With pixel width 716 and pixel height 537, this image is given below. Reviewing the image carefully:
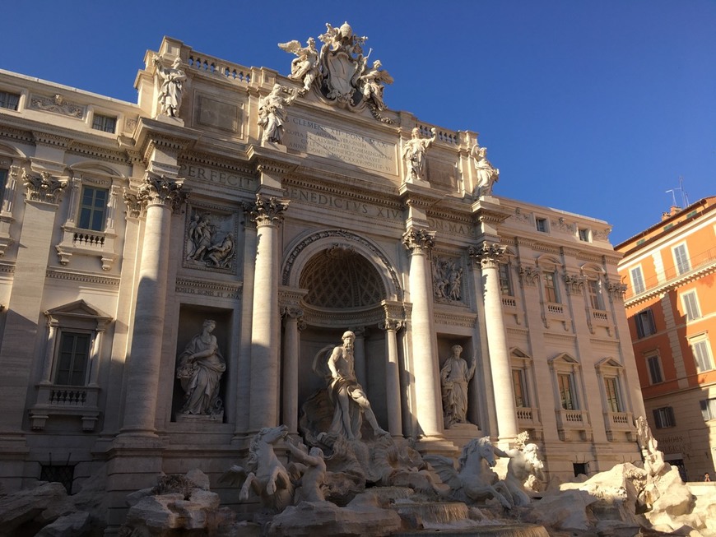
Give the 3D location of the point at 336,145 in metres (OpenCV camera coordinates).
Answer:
(-0.74, -4.19, 21.97)

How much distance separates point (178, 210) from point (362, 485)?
9.15 meters

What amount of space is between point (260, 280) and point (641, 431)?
16746 millimetres

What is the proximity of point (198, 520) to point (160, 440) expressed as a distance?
422cm

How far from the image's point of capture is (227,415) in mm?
17406

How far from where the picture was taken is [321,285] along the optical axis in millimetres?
22094

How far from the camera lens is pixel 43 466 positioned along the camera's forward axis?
50.7 ft

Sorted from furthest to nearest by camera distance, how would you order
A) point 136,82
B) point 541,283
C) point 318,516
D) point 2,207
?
point 541,283, point 136,82, point 2,207, point 318,516

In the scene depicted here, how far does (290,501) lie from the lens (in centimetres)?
1421

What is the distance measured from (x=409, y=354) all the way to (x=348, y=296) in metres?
3.10

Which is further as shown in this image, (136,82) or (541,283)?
(541,283)

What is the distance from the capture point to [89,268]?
17.4 meters

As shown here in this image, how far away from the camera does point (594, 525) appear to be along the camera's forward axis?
50.5ft

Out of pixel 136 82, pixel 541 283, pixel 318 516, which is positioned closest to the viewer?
pixel 318 516

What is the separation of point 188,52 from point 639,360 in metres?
26.5

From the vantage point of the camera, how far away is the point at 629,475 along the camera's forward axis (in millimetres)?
18094

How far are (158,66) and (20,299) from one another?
7.85 meters

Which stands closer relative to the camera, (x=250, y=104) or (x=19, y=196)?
(x=19, y=196)

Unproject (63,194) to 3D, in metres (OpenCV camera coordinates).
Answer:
(-8.07, -2.03, 17.64)

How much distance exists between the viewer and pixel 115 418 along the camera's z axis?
16.3m

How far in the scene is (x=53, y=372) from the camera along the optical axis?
16.2m

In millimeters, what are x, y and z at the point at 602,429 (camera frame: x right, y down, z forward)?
(9373, 6196, 24719)
